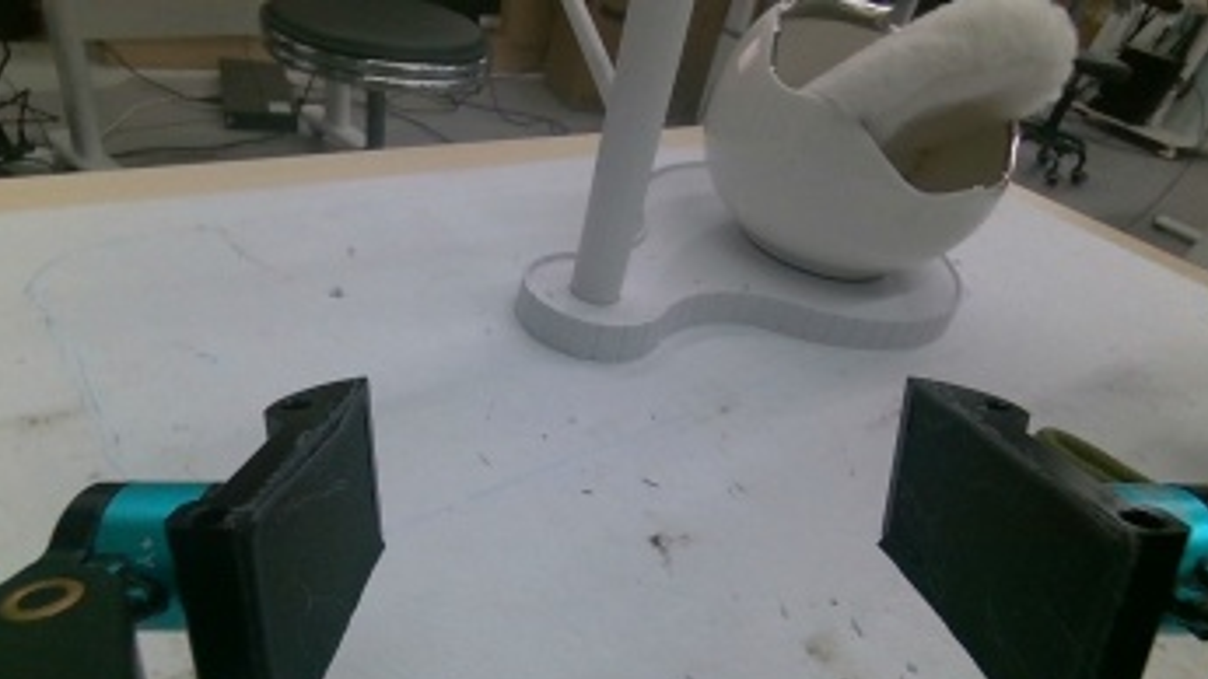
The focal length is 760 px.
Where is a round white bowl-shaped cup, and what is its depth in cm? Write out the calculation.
Pixel: (849, 211)
Edge pixels: (729, 59), (958, 244)
Apparent size = sqrt((958 - 729)^2 + (244 - 59)^2) = 294 px
True size ≈ 12.4 cm
Distance from the camera = focal length * true size / apparent size = 760 * 12.4 / 294 = 32.1 cm
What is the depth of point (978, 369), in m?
0.337
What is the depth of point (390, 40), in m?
0.977
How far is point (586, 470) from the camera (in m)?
0.236
